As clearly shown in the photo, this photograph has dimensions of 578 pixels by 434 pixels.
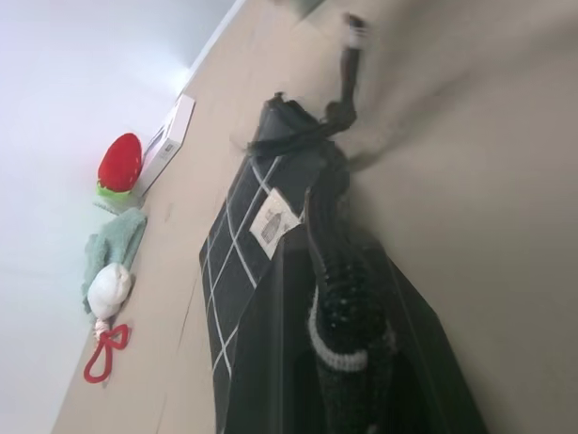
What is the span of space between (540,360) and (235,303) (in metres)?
0.114

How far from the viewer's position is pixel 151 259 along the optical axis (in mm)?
395

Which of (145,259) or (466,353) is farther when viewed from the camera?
(145,259)

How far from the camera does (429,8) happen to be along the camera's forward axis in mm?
159

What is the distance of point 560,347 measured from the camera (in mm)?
72

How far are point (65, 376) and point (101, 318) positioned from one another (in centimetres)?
16.4

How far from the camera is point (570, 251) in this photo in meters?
0.078

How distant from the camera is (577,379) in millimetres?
69

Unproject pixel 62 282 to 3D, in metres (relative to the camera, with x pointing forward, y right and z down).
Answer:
(0.540, -0.332, 0.097)

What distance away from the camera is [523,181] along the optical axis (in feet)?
0.307

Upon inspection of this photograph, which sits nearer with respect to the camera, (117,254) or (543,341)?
(543,341)

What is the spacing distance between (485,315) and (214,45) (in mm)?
677

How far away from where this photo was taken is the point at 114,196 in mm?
592

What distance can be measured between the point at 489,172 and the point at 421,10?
0.099 meters

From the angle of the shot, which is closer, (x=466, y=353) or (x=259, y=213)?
(x=466, y=353)

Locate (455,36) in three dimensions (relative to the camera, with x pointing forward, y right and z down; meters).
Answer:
(0.137, 0.062, -0.067)

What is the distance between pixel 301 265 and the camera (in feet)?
0.234

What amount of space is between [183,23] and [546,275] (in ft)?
2.992

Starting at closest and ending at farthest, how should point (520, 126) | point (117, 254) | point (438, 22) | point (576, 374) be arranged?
point (576, 374)
point (520, 126)
point (438, 22)
point (117, 254)

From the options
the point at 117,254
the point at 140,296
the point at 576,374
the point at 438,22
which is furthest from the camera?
the point at 117,254

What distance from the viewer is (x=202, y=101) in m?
0.524

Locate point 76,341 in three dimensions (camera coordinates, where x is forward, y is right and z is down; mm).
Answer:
(528, -304, 178)

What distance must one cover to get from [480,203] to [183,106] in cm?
51.7
